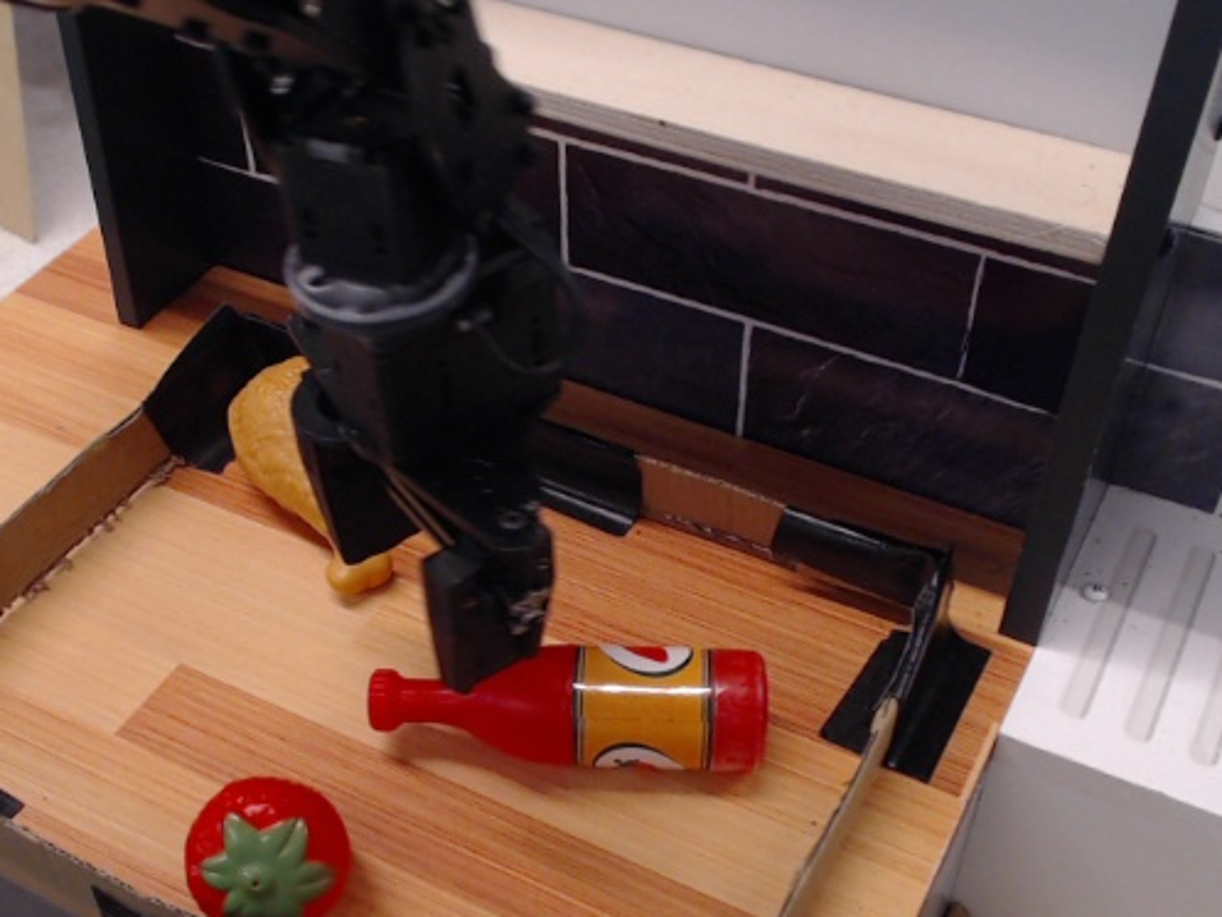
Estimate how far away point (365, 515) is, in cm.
39.9
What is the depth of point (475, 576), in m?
0.333
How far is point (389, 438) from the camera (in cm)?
33.1
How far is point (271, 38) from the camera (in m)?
0.246
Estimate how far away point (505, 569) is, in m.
0.338
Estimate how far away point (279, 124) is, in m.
0.287
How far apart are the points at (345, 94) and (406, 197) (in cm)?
2.5
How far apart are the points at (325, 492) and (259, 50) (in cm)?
13.8
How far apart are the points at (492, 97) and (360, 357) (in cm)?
6.2
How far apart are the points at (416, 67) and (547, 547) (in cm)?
11.7
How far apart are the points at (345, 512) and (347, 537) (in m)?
0.009
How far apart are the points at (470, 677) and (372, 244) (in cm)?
11.2
